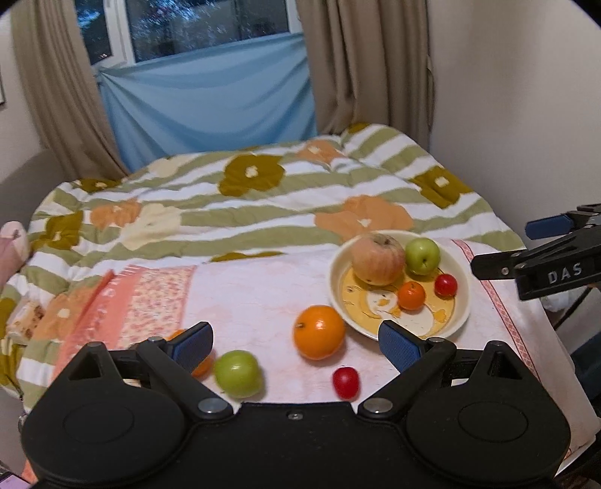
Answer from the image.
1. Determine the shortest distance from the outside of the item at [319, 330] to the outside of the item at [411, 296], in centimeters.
8.8
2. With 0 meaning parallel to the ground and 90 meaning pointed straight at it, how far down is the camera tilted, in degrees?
40
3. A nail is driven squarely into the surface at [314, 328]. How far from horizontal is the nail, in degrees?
67
